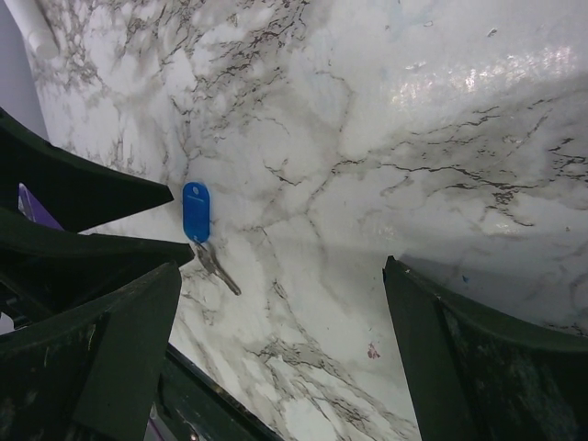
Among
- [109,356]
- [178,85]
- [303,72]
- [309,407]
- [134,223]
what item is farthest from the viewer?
[134,223]

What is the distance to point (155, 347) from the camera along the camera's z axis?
0.400 feet

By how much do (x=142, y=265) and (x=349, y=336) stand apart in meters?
0.13

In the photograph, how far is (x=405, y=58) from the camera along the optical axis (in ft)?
0.41

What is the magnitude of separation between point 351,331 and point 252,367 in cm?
12.0

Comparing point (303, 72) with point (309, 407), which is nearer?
point (303, 72)

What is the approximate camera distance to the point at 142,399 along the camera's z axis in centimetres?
11.2

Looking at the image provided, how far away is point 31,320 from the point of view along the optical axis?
18.1 centimetres

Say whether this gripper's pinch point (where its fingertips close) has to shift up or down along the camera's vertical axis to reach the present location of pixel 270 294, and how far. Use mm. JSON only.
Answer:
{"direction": "down", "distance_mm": 25}

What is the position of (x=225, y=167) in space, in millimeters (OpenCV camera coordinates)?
(-45, -35, 230)

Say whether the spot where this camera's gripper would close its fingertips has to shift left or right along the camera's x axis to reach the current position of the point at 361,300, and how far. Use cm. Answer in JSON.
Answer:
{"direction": "right", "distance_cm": 3.7}

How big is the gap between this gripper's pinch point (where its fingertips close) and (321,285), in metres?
0.05

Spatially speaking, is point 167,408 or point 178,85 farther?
point 167,408

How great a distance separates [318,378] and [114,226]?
35.9 cm

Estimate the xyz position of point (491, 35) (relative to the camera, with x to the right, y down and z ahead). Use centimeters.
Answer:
(5.8, -5.5, 10.6)

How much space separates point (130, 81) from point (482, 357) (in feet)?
1.10

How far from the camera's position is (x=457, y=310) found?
9.1cm

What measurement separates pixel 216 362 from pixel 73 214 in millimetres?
169

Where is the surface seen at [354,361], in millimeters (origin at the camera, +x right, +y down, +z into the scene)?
(29, 71, 184)

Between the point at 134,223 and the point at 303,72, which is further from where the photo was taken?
the point at 134,223

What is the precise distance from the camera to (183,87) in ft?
0.81

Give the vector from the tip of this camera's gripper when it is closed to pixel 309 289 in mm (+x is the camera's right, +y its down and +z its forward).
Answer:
(13, 17, 48)

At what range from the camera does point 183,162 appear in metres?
0.27

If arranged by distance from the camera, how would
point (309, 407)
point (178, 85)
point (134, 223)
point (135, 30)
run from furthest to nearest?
point (134, 223) → point (135, 30) → point (178, 85) → point (309, 407)

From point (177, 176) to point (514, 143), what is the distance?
0.784 ft

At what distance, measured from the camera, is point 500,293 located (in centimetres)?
12.2

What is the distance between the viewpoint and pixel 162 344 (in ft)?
0.42
